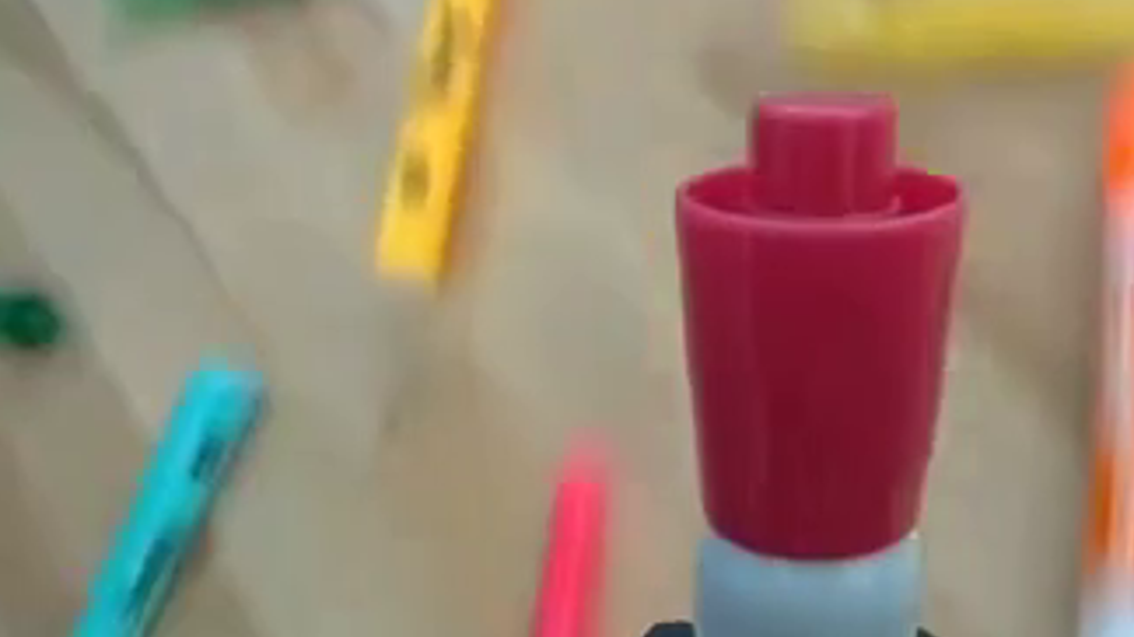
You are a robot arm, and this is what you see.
> Longest visible extent of the red cap at <817, 229>?
Options: 1.8 centimeters | 2.9 centimeters | 1.1 centimeters
2.9 centimeters
> Jaw opening for the red cap at <817, 229>?
1.7 centimeters.
> Which one is farther, camera-wise: the red cap at <817, 229> or the yellow marker at <1058, 12>?
Options: the red cap | the yellow marker
the yellow marker
